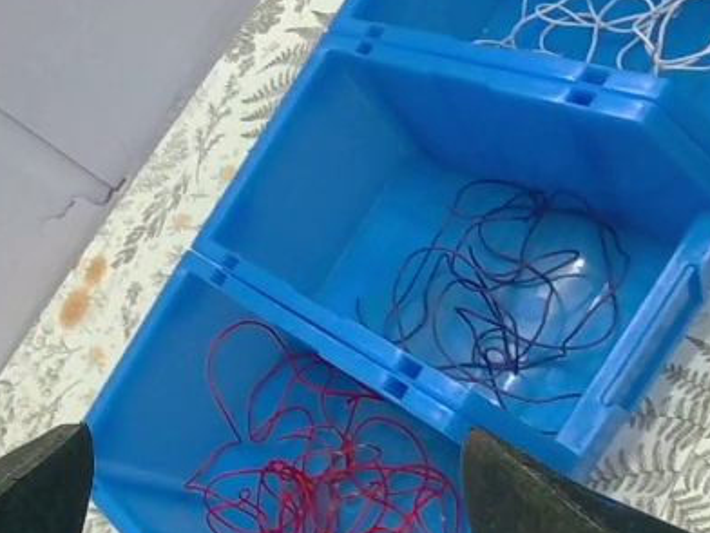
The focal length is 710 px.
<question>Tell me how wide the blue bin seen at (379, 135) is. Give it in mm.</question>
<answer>153 mm.</answer>
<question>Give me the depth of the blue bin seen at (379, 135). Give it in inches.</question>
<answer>18.2 in.</answer>
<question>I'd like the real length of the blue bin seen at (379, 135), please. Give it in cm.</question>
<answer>24.7 cm.</answer>
